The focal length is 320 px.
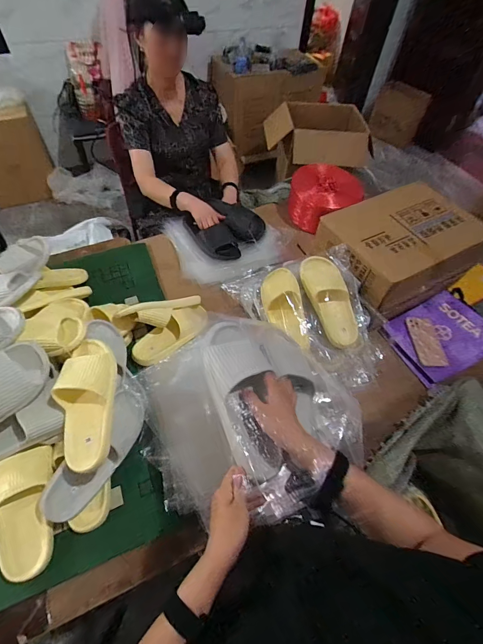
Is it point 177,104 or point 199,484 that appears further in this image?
point 177,104

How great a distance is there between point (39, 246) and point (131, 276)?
255 millimetres

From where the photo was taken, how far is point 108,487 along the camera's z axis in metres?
0.664

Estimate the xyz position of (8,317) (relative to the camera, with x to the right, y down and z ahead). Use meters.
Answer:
(-0.474, -0.010, 0.642)

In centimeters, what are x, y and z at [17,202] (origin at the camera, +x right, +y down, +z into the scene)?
(-132.1, -70.5, 186.0)

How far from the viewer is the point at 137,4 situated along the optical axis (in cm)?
92.1

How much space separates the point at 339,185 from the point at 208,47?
1513 millimetres

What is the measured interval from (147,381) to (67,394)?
0.196m

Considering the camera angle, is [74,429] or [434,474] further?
[434,474]

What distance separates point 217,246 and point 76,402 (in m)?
0.616

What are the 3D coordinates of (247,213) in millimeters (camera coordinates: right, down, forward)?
(20, -368, 1070)

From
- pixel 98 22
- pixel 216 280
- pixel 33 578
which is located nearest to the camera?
pixel 33 578

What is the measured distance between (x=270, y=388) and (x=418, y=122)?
7.947 feet

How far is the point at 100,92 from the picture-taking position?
171.8 centimetres

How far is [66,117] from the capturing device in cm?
181.9

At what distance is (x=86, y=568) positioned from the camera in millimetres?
613

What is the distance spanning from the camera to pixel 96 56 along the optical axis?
1.730 m

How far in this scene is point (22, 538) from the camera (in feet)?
1.940

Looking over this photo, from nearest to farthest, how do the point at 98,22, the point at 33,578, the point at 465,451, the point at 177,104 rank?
the point at 33,578 < the point at 465,451 < the point at 177,104 < the point at 98,22

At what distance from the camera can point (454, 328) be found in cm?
96.4

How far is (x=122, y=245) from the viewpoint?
1051mm

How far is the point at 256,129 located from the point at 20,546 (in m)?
2.100

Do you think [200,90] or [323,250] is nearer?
[323,250]
